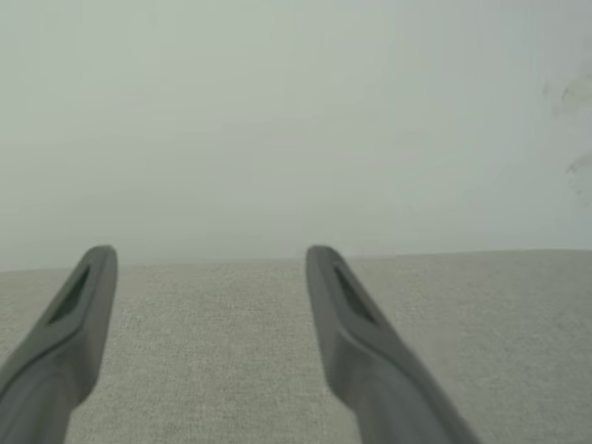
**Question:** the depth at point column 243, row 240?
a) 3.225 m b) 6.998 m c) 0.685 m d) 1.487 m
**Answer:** c)

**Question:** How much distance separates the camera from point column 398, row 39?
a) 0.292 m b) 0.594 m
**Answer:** b)

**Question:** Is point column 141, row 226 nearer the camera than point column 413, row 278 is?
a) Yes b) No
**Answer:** b)

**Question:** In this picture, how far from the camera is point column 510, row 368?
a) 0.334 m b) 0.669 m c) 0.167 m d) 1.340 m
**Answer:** a)

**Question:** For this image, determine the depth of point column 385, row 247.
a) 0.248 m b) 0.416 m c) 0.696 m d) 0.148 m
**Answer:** c)

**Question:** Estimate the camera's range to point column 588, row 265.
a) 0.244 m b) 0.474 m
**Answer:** b)

